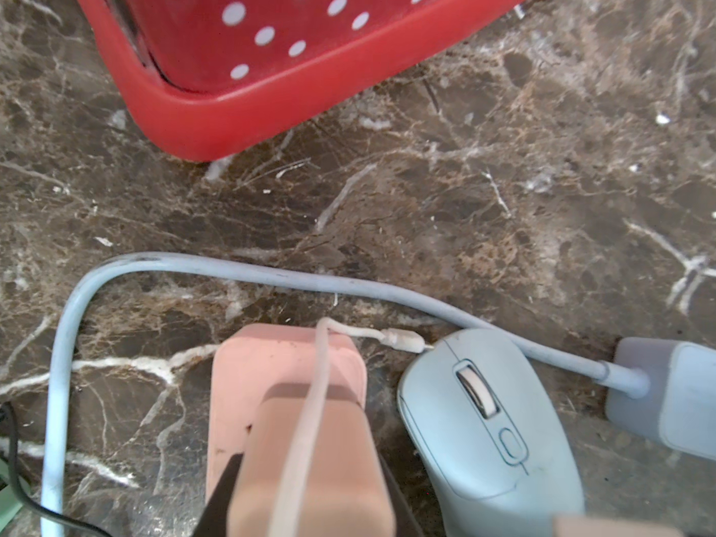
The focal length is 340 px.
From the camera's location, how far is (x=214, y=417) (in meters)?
0.096

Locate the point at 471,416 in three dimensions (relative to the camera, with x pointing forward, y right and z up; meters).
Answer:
(0.142, 0.043, -0.055)

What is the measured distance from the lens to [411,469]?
0.537 feet

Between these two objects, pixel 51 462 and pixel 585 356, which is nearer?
pixel 51 462

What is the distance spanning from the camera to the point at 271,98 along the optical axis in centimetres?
12.2

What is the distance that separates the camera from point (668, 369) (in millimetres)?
173

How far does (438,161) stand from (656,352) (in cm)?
12.8

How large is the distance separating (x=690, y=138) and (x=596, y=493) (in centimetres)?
18.4

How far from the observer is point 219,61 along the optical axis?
9.9 cm

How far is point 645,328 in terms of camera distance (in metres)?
0.205

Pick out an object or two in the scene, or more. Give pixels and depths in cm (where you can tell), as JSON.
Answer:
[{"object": "toaster", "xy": [267, 52], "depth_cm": 10.6}, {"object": "charger", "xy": [310, 506], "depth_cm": 5.6}, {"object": "pink power strip", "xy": [241, 375]}]

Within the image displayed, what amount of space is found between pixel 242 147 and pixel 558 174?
0.159 m

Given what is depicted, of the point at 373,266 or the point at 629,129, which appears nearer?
the point at 373,266

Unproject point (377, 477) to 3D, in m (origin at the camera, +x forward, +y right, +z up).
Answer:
(0.063, 0.003, -0.036)

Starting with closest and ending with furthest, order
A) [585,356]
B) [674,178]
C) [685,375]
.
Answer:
1. [685,375]
2. [585,356]
3. [674,178]

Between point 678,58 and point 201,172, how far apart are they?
26.0 centimetres

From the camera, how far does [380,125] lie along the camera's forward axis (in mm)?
170

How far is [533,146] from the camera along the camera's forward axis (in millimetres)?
192
